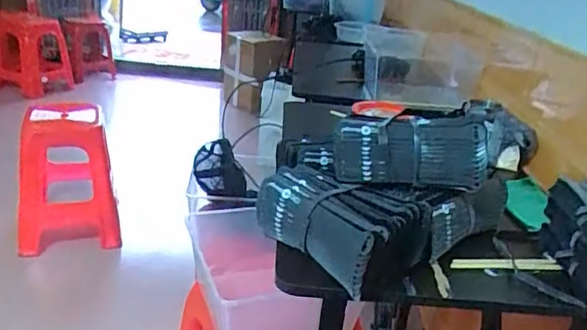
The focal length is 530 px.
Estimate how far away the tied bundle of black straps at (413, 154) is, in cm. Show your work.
Edges: (333, 161), (494, 161)
Physical size ≈ 22.6 cm
Size in pixels = 494 - 333 = 161 px
Distance = focal length * physical size / size in pixels = 530 * 22.6 / 161 = 74.4 cm
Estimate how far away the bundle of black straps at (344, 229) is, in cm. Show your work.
Edges: (256, 202), (424, 253)
Physical size ≈ 23.9 cm
Size in pixels = sqrt((424 - 256)^2 + (253 - 202)^2) = 176 px
Distance = focal length * physical size / size in pixels = 530 * 23.9 / 176 = 72.0 cm
